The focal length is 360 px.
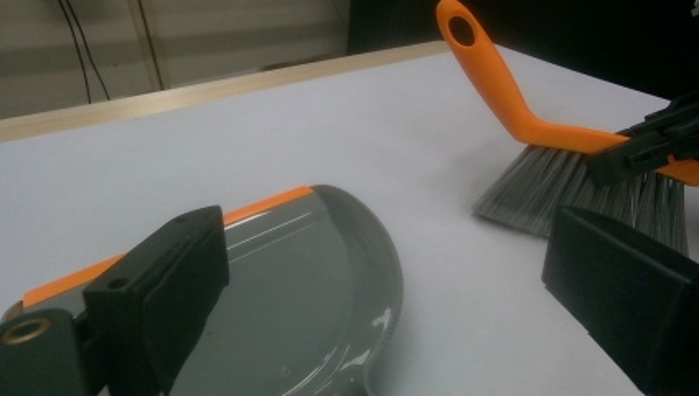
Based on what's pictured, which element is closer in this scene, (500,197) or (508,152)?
(500,197)

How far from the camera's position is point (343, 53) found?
1767 mm

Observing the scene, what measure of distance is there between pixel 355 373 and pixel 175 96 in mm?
389

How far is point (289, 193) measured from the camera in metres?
0.265

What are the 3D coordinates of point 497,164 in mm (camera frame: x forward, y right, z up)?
(331, 136, 32)

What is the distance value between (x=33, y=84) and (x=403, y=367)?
1.399m

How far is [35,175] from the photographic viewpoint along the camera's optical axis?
0.265 metres

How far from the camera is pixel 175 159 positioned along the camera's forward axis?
296mm

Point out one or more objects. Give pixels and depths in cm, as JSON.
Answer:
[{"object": "grey dustpan", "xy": [314, 279], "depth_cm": 21.1}]

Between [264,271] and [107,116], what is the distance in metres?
0.292

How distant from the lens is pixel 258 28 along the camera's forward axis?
1.458 meters

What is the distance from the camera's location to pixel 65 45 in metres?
1.075

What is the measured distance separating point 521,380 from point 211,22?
4.962ft

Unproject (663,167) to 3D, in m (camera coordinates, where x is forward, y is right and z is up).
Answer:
(0.225, 0.199, 0.020)

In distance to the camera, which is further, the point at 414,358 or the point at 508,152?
the point at 508,152

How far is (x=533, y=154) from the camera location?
256 mm

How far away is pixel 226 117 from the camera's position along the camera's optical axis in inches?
14.07

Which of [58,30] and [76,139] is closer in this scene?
[76,139]
